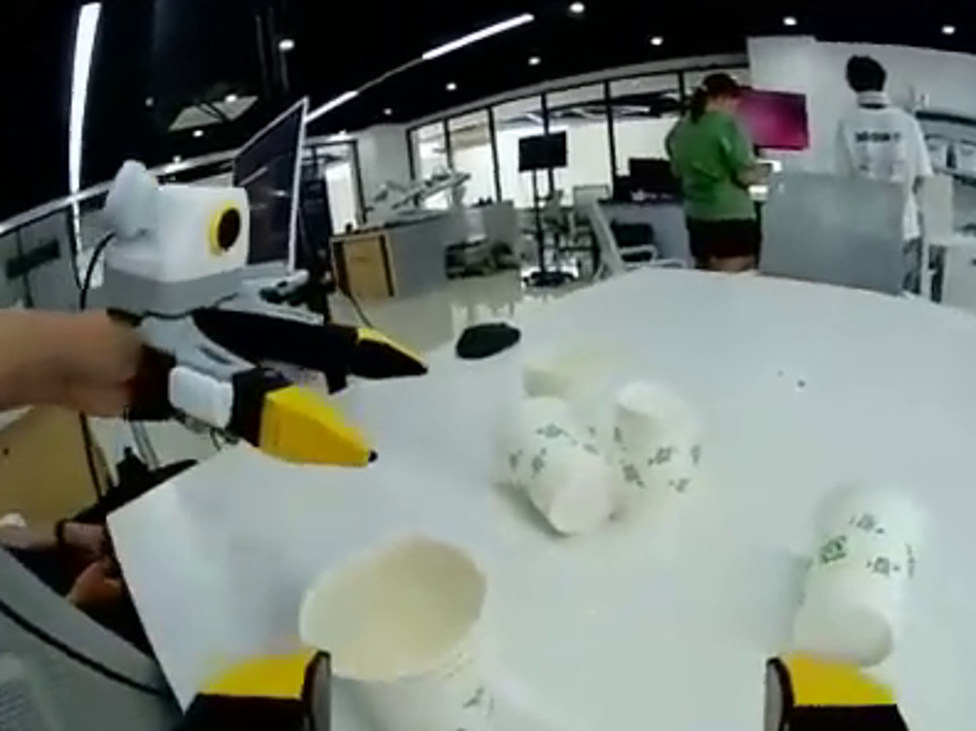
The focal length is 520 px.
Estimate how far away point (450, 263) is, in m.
5.218
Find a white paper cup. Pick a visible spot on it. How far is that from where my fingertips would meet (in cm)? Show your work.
Where the fingertips would meet: at (588, 625), depth ≈ 12.8 cm
White paper cup: at (653, 418), depth ≈ 32.2 cm
Forward = object depth - fingertip depth = 32.2 - 12.8 = 19.4 cm
Right of the fingertips ≈ 5.7 cm
Down from the fingertips ≈ -5.2 cm
Straight-line distance = √(forward² + right² + down²) = √(19.4² + 5.7² + (-5.2)²) = 20.9 cm
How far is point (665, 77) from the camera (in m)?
4.695
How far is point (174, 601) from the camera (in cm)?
29.9
